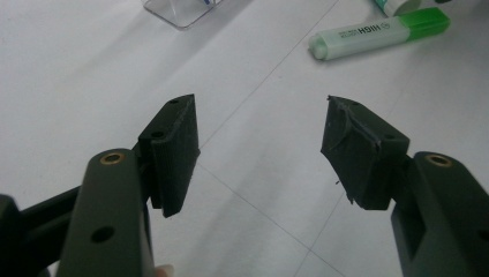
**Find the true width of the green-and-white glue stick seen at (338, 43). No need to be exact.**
About 2 centimetres across.

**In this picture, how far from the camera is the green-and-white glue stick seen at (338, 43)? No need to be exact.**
Approximately 20 centimetres.

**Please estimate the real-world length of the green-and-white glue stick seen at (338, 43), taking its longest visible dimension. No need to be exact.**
Roughly 12 centimetres.

